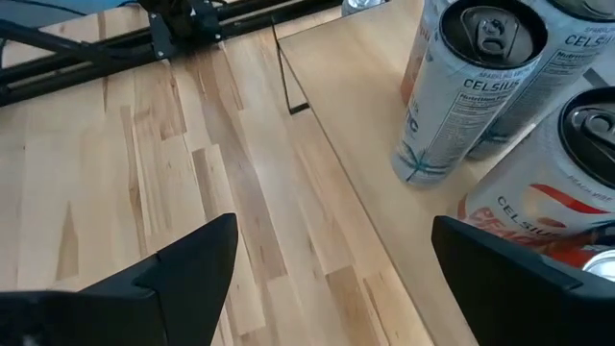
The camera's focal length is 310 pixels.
(1) If the photo is revealed on screen with an upward wipe, which of the white can at column 543, row 197 or the silver can at column 487, row 42 shows up first?
Solution: The white can.
(2) Suppose two grippers wait at opposite side edges of the image. Which one, right or left, has the shorter reach to the silver can at column 487, row 42?
Solution: Right.
